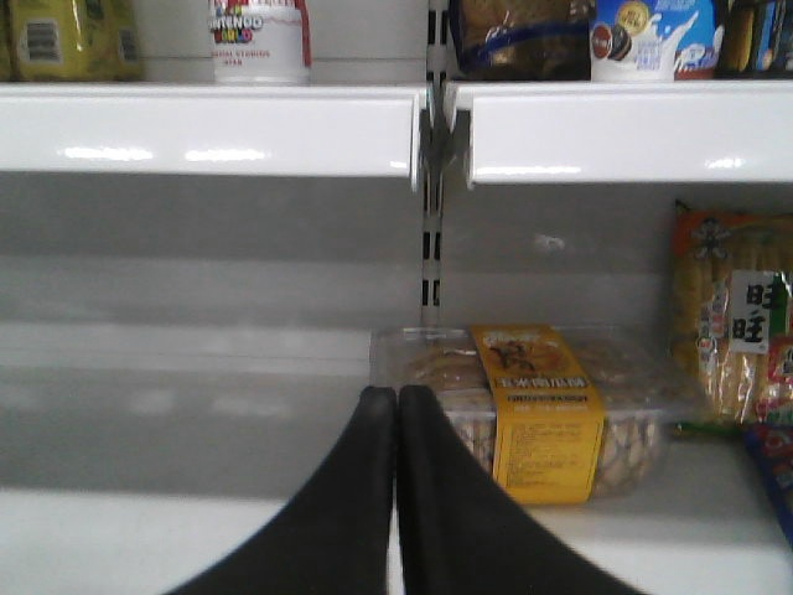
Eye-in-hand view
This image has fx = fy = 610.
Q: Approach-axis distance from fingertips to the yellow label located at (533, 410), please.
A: 259 millimetres
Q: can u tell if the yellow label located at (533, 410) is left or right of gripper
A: Right
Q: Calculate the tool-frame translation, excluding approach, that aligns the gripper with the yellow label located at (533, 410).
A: Right by 94 millimetres, down by 165 millimetres
